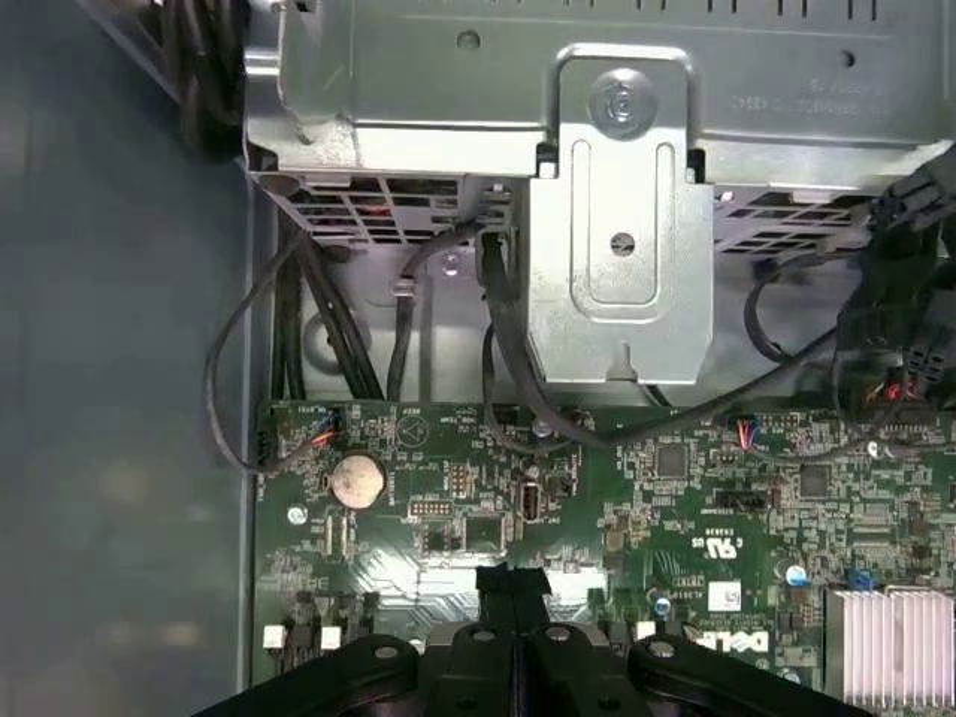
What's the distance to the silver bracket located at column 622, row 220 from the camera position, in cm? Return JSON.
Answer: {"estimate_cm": 15.4}
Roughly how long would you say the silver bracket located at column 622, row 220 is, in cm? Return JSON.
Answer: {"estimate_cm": 8.5}
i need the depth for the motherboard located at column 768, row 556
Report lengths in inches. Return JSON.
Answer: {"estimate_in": 9.4}
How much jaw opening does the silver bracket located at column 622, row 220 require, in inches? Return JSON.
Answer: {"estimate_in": 1.9}
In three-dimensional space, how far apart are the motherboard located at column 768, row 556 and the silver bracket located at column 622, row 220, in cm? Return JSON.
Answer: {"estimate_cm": 16.4}
